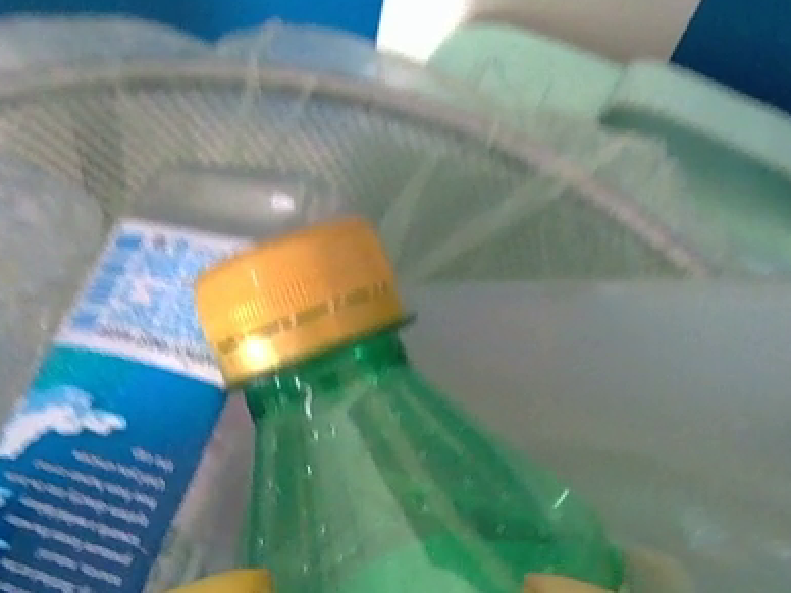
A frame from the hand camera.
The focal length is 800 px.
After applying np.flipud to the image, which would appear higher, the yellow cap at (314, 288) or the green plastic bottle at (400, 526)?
the green plastic bottle

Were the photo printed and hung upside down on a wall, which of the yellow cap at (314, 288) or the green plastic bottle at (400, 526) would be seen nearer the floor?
the yellow cap

